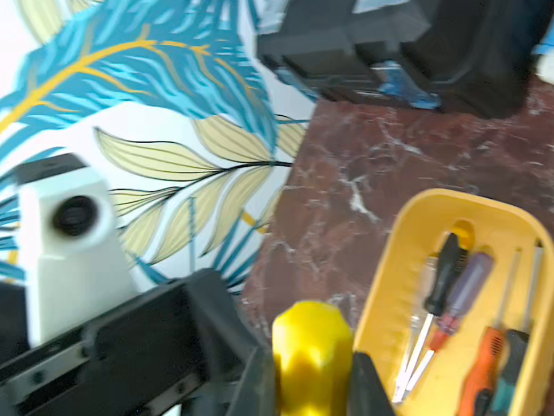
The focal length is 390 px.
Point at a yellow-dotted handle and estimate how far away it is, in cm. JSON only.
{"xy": [311, 333], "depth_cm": 7.9}
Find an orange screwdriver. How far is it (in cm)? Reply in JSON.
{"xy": [479, 385], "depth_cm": 33.0}
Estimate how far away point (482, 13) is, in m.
0.351
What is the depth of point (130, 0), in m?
0.640
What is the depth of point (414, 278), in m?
0.425
